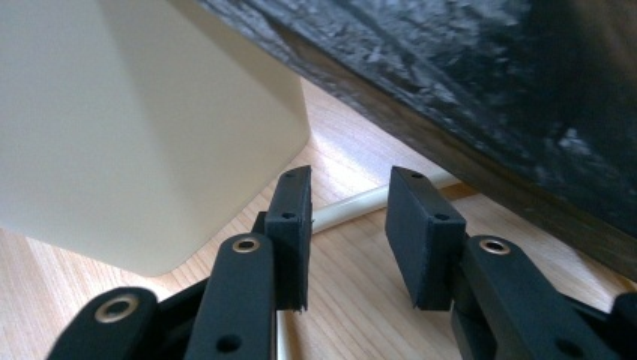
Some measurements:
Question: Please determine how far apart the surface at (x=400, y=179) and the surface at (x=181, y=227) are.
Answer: 117 millimeters

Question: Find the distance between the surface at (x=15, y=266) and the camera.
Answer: 196 millimeters

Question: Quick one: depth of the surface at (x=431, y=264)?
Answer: 76 millimeters

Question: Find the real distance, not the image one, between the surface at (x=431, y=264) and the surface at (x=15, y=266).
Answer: 243 millimeters

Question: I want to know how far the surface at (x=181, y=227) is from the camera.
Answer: 163 millimeters

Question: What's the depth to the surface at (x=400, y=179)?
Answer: 93 millimeters

